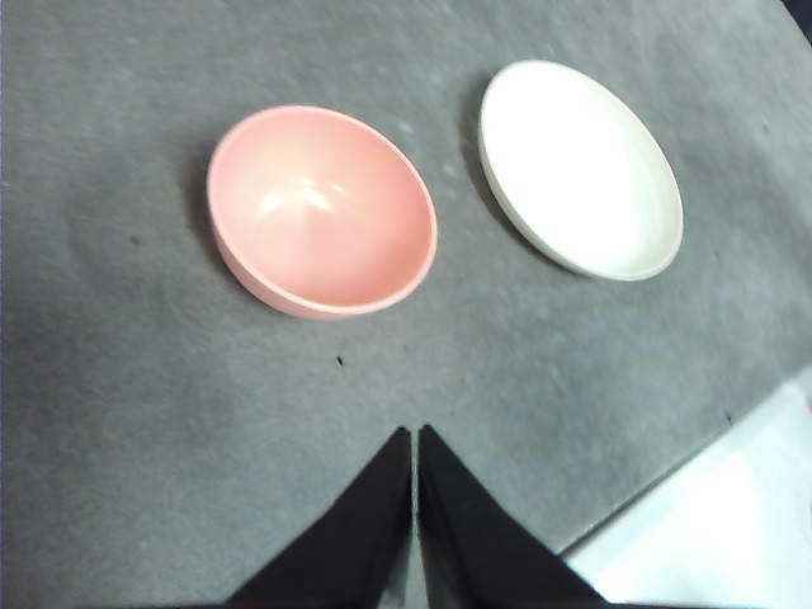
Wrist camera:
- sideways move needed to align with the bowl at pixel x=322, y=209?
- 0.057 m left
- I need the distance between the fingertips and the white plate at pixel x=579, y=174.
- 0.415 m
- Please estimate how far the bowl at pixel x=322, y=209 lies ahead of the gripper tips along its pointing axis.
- 0.242 m
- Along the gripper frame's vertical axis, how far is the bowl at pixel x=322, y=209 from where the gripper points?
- 0.003 m up
